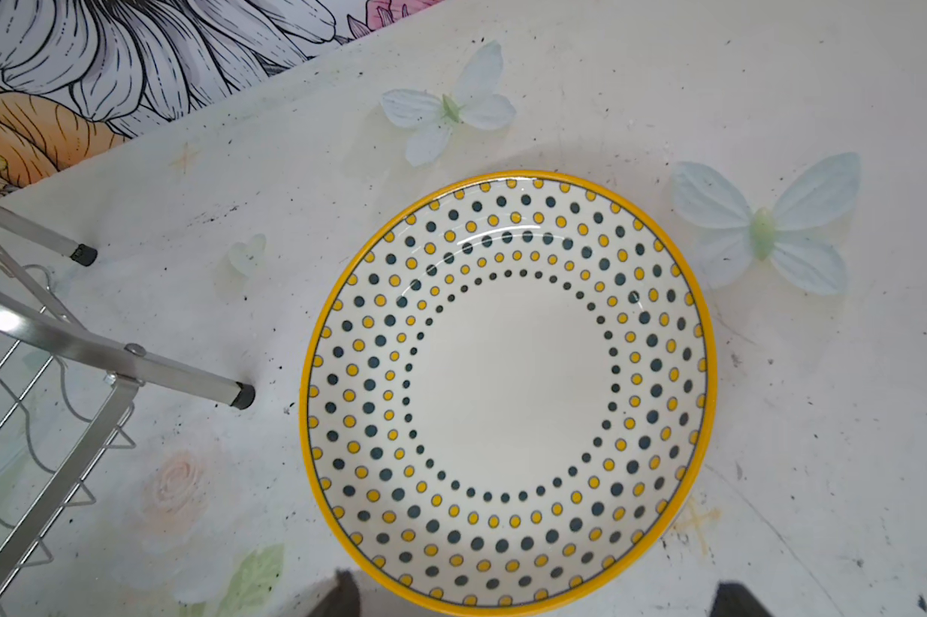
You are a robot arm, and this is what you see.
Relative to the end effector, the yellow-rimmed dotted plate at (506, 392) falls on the left.
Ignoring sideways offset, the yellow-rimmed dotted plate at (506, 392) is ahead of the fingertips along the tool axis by 16.9 cm.
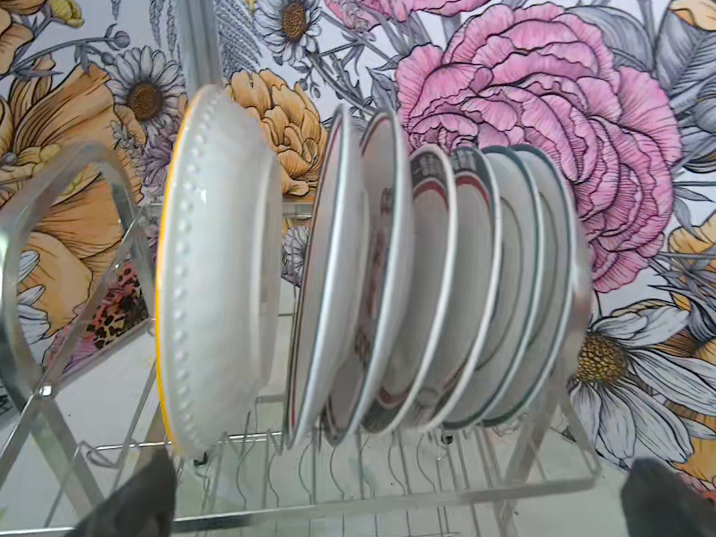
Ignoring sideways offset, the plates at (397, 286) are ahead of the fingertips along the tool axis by 11.5 cm.
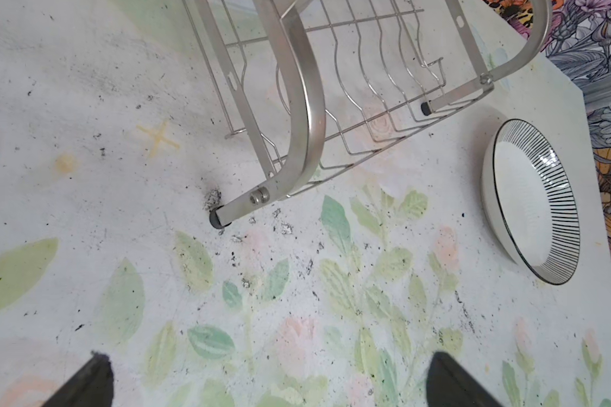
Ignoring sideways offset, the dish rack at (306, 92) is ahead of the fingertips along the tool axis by 8.8 cm.
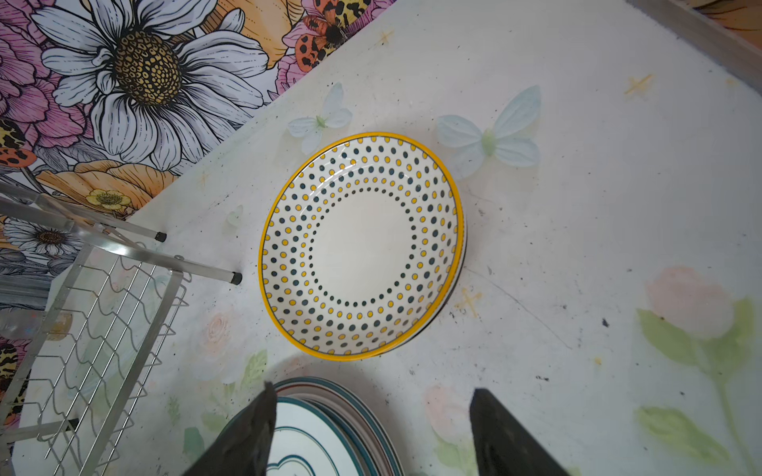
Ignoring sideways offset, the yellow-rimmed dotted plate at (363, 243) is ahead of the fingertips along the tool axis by 19.4 cm.
